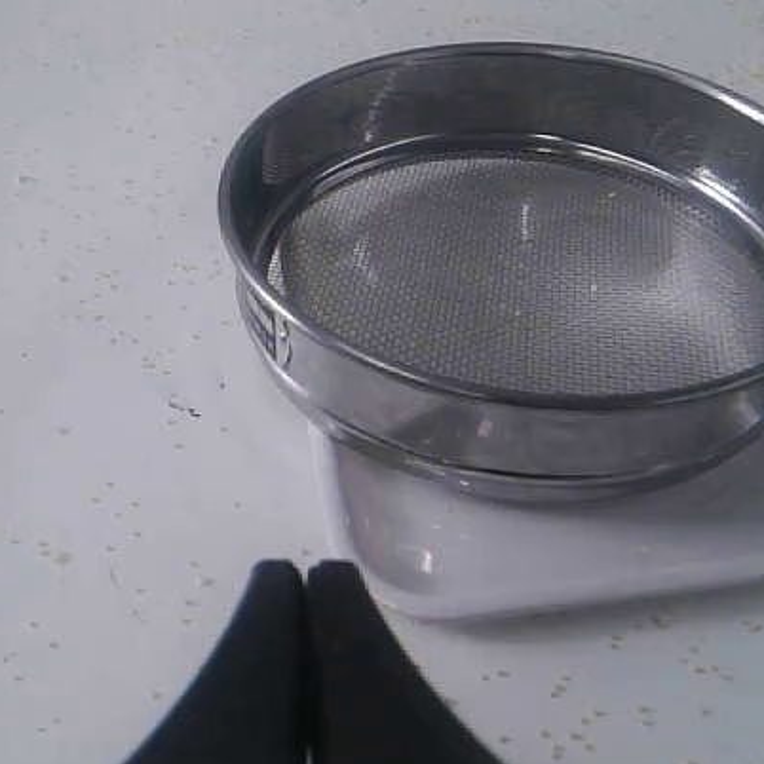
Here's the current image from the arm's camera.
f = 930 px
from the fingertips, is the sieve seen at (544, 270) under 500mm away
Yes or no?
Yes.
